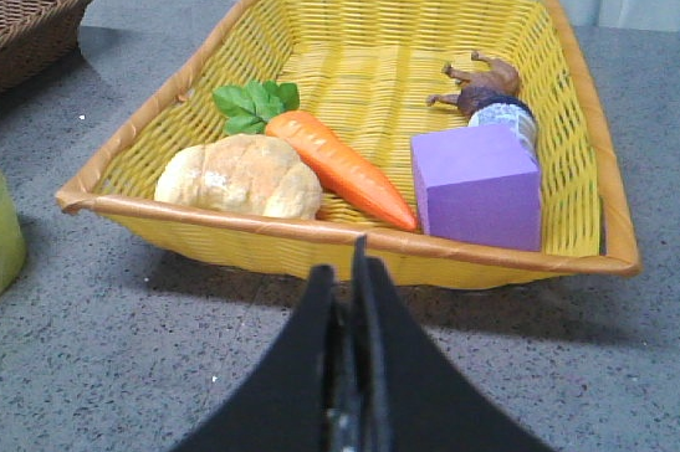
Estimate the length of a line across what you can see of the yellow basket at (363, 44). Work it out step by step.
Physical size: about 30.0 cm
Edges: (133, 115), (611, 142)
Apparent size = sqrt((611 - 133)^2 + (142 - 115)^2) = 479 px
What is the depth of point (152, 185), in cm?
38.2
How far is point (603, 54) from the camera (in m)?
0.661
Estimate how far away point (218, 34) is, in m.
0.515
